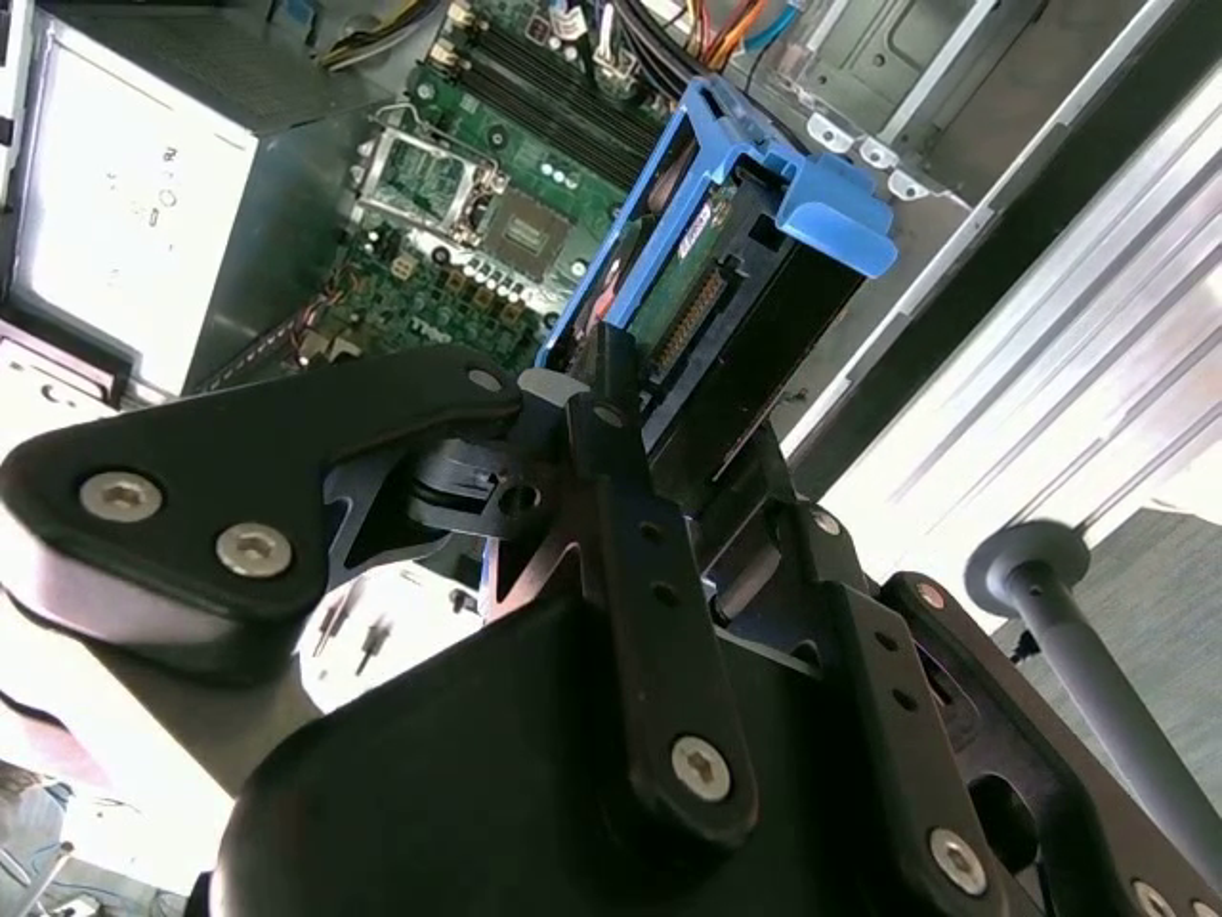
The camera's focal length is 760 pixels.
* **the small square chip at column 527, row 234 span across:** 4.1cm
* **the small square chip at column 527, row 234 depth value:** 42.4cm
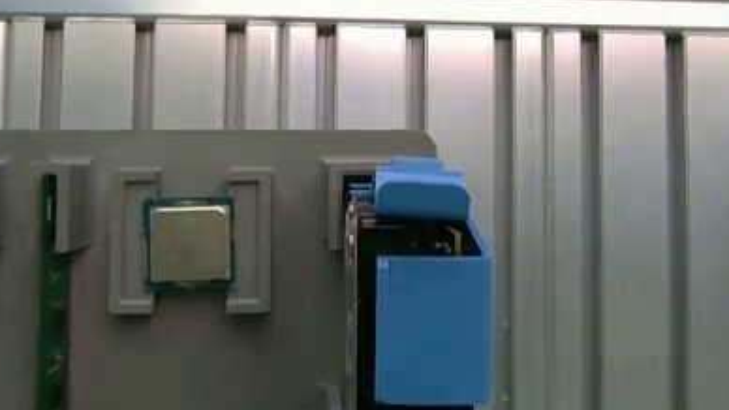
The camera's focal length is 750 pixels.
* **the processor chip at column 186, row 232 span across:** 3.4cm
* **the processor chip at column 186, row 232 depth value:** 30.1cm
